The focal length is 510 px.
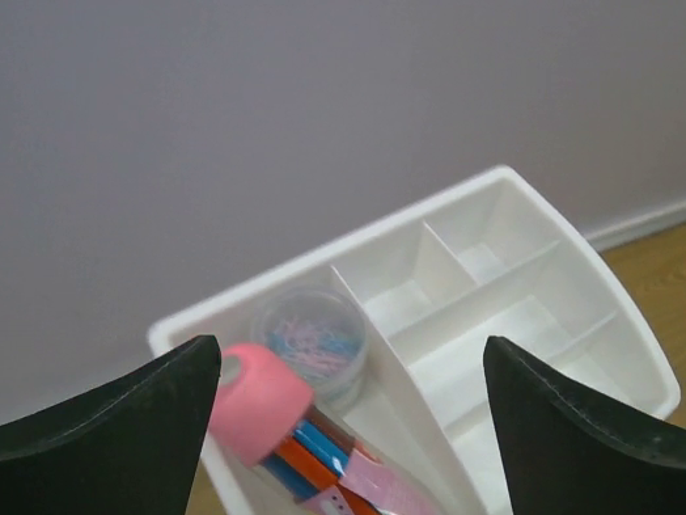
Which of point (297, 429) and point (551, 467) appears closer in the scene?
point (551, 467)

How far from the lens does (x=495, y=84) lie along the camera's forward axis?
1.290 ft

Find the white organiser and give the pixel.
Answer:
(528,186)

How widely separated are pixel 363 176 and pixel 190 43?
0.170m

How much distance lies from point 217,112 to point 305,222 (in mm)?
132

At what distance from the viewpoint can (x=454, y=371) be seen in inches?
11.92

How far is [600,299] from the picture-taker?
0.930ft

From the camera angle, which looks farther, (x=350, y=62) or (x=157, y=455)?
(x=350, y=62)

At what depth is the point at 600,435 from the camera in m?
0.075

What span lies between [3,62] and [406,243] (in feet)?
0.742

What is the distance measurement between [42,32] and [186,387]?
0.221m

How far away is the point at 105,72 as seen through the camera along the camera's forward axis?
11.19 inches

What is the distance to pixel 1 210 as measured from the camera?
0.324 metres

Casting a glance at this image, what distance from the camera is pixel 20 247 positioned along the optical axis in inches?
13.75

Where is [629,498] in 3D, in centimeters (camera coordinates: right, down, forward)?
(3.8, 3.2, 6.3)

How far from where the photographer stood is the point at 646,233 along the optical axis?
2.126ft

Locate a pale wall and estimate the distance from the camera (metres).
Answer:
[343, 81], 0.344 metres

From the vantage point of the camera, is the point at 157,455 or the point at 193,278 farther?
the point at 193,278

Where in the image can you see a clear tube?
[369, 501]

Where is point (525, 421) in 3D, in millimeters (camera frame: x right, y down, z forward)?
(40, 36, 108)
